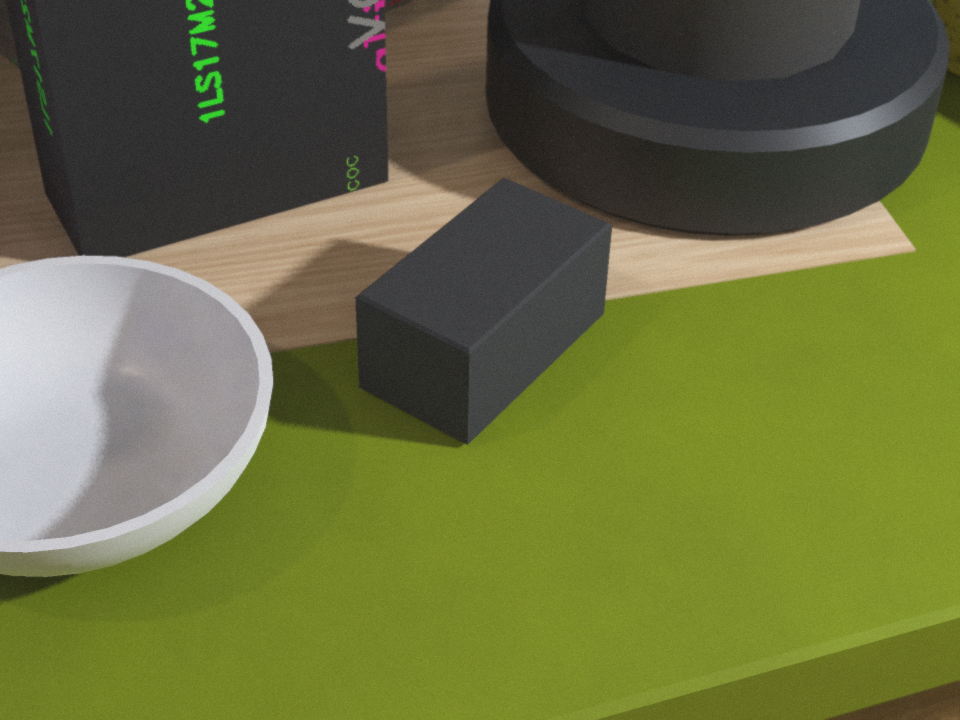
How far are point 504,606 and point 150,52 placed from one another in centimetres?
16.4

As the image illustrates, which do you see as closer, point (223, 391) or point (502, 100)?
point (223, 391)

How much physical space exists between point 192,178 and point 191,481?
0.326 feet

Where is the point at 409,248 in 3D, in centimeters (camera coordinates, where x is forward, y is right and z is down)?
(43.7, -1.9, -3.1)

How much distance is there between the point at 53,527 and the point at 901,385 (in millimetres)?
209

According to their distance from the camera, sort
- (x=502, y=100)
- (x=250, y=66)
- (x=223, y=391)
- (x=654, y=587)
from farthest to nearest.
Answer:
(x=502, y=100), (x=250, y=66), (x=223, y=391), (x=654, y=587)

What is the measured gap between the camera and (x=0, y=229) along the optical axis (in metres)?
0.439

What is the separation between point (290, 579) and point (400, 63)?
21.3 cm

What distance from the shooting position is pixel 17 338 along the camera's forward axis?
1.263 feet

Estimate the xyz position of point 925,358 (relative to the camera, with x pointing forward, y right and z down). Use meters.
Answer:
(0.408, 0.115, 0.000)

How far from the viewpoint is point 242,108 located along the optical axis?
16.48 inches

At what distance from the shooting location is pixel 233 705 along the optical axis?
325mm

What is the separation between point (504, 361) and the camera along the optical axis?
37.7 centimetres

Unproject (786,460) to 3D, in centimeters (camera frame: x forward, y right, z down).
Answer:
(38.0, 7.3, 2.4)

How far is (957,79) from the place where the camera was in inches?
19.98

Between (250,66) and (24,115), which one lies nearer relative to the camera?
(250,66)

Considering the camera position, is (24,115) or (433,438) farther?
(24,115)

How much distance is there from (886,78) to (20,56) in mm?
234

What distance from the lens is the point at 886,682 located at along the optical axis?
0.356m

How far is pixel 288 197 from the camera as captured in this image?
444 mm

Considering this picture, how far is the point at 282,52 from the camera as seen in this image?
0.414 metres

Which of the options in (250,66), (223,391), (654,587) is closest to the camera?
(654,587)

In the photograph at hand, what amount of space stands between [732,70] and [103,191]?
173mm
